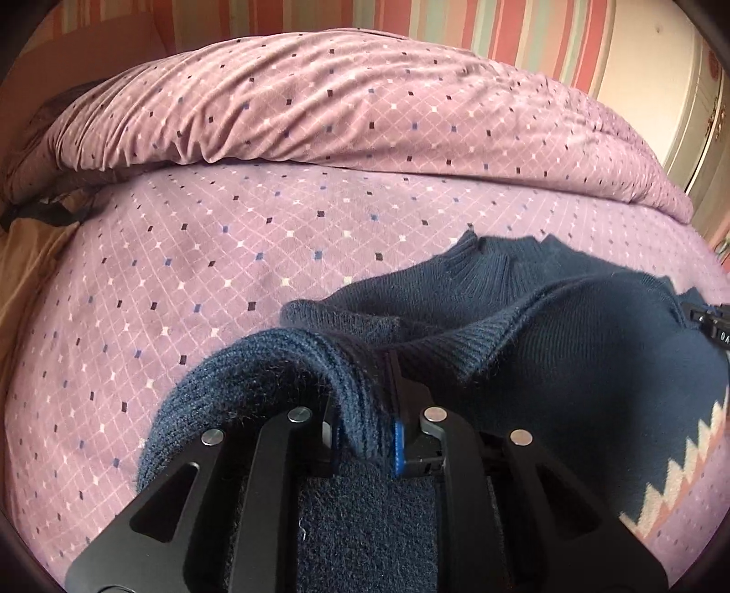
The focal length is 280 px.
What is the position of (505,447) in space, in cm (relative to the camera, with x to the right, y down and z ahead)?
(3.9, 4.3, 6.3)

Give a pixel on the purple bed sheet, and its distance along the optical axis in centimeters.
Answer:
(205, 273), 22.9 centimeters

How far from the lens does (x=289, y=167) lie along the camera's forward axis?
0.34 m

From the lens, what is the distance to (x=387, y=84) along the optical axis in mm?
283

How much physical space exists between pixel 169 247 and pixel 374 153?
0.26 m

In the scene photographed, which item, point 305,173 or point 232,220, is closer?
point 232,220

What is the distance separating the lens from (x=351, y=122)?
0.29 meters

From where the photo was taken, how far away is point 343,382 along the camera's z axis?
0.292 ft

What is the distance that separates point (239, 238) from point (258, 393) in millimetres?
200

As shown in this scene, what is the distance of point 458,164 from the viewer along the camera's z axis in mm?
330

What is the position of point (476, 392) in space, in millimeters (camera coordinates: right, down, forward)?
(56, 50, 126)

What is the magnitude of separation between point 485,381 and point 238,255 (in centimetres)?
22.4

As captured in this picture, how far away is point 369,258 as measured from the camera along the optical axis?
246 mm

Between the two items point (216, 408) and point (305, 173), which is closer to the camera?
point (216, 408)

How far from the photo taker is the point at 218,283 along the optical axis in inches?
8.80

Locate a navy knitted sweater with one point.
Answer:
(570, 365)

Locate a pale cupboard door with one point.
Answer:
(693,114)

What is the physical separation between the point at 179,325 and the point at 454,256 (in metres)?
0.24

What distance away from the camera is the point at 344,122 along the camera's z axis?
288mm

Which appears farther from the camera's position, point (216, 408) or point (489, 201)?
point (489, 201)

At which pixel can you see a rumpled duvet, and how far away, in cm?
(342,101), 27.7 cm
